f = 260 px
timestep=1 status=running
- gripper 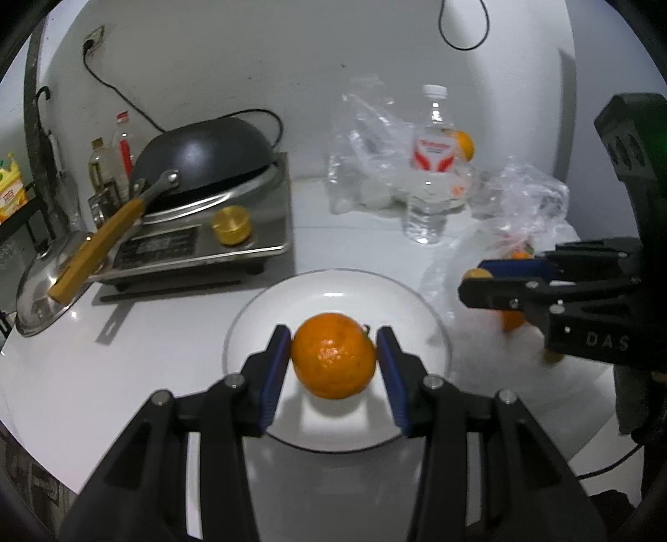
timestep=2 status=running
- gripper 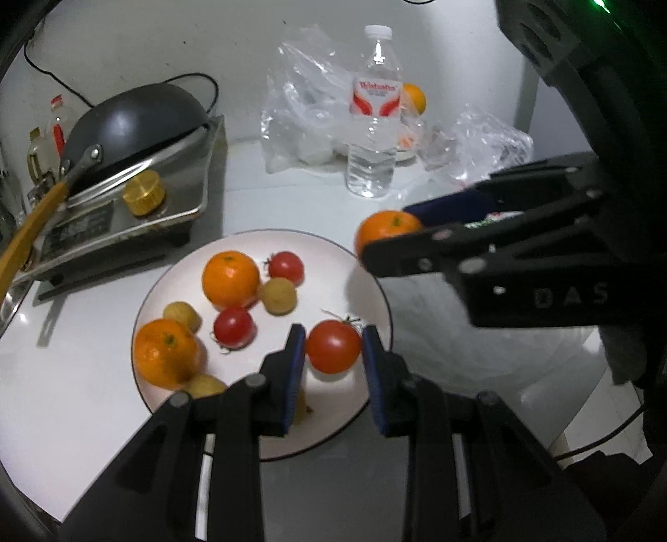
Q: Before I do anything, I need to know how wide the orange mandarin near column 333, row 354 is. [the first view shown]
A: Approximately 3.8 centimetres.
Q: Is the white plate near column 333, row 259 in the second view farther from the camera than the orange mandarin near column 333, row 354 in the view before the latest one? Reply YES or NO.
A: YES.
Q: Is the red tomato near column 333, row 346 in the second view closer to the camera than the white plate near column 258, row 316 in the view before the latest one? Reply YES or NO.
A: YES.
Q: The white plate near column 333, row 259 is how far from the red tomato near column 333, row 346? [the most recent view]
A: Approximately 9.5 centimetres.
